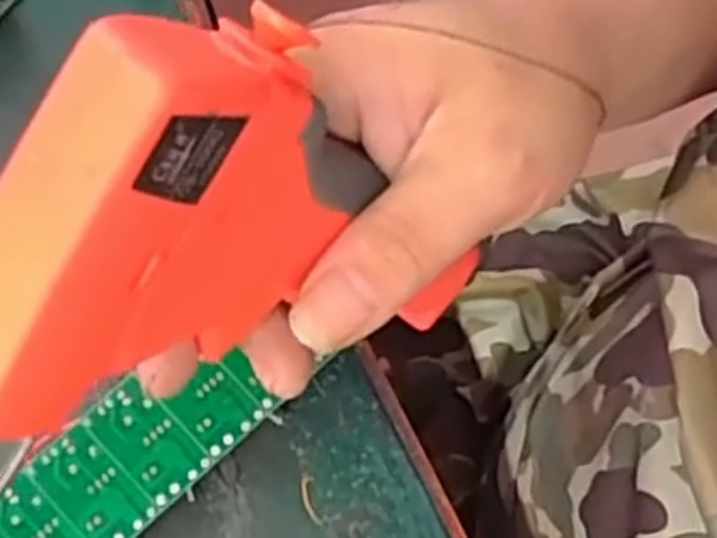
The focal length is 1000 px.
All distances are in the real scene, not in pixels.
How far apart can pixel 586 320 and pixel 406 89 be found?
0.22 meters

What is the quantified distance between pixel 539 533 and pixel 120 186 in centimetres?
24.7

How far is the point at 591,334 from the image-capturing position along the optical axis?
0.41 metres

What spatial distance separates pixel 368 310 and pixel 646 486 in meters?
0.13

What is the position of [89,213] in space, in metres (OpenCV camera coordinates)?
(-0.047, -0.010, 0.173)

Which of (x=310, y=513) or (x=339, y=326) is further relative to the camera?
(x=310, y=513)

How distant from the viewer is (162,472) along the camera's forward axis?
0.920 feet

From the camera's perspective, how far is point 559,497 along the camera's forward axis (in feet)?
1.17

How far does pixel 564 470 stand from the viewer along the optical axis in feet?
1.19

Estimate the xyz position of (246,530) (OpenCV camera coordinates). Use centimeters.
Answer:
(-3.4, 7.8, 29.2)

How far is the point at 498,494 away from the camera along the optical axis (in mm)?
411

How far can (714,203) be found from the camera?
0.30 meters

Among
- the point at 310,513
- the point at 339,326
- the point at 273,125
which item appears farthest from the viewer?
the point at 310,513

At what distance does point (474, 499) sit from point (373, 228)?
0.790 feet

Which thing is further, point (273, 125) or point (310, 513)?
point (310, 513)

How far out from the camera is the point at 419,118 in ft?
0.77

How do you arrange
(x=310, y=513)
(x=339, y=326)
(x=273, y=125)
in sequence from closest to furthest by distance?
(x=273, y=125) → (x=339, y=326) → (x=310, y=513)

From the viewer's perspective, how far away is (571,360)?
15.92 inches

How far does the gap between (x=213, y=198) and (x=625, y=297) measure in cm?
25.8

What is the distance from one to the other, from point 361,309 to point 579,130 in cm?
6.9

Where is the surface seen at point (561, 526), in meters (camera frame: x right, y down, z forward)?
(0.072, 0.092, 0.351)

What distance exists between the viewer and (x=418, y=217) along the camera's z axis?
225mm
